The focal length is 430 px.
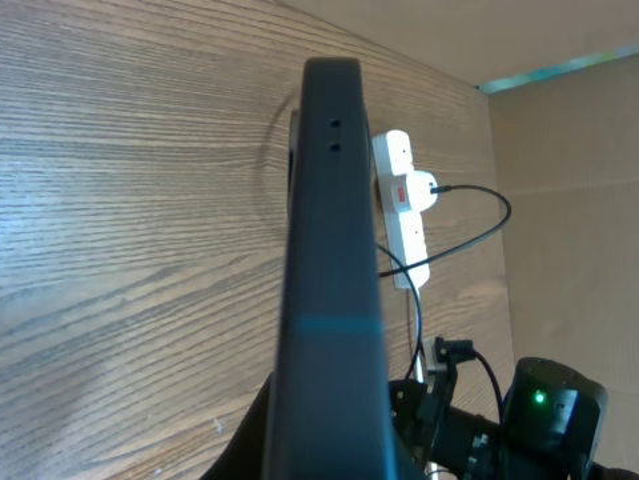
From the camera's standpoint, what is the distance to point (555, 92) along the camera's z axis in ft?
2.737

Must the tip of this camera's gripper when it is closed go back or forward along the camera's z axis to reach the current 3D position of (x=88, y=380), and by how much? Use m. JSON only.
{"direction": "forward", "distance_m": 0.189}

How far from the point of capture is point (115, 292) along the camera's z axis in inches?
11.86

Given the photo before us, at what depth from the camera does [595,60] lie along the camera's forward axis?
783 millimetres

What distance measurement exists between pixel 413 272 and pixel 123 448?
0.394 meters

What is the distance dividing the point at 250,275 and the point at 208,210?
0.073 meters

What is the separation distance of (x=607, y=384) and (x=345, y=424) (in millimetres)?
967

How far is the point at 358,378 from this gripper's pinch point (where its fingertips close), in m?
0.038

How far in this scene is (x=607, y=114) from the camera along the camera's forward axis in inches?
30.85

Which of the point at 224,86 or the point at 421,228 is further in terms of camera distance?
the point at 421,228

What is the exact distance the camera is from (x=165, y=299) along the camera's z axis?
0.330m

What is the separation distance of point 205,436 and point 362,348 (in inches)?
13.17

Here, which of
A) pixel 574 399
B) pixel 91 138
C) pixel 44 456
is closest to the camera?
pixel 44 456

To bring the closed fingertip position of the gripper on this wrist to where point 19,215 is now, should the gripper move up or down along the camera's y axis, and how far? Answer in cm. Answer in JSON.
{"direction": "up", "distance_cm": 4.9}

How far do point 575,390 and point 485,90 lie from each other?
69.2cm

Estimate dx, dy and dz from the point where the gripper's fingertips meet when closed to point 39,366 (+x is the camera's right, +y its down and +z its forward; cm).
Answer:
(-17.1, 4.5, 16.7)

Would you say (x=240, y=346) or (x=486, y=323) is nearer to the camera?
(x=240, y=346)

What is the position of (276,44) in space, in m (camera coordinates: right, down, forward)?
(-0.045, -0.200, 0.442)

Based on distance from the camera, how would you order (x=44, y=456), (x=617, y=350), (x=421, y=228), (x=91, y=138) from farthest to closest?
(x=617, y=350) → (x=421, y=228) → (x=91, y=138) → (x=44, y=456)

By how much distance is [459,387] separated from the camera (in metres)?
0.710

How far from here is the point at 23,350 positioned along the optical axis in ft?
0.843

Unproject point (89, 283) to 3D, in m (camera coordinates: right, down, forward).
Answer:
(-0.157, 0.030, 0.289)

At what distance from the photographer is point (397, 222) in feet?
1.834

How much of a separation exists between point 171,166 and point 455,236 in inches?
20.76

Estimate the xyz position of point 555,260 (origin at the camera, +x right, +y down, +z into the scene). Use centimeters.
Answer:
(46.2, 4.1, 85.9)

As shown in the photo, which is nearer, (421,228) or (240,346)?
(240,346)

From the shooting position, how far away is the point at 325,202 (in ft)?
0.260
